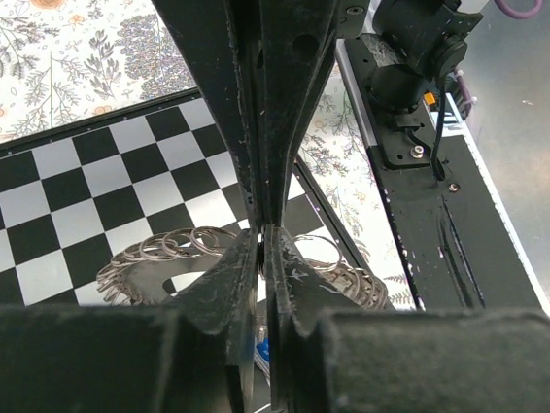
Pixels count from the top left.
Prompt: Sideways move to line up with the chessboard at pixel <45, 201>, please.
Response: The side-to-side move that centers the gripper on the chessboard at pixel <45, 201> is 0.194m to the left.

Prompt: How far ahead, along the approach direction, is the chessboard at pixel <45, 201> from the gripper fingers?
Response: Along the tool axis, the chessboard at pixel <45, 201> sits beyond the tool tip by 0.137m.

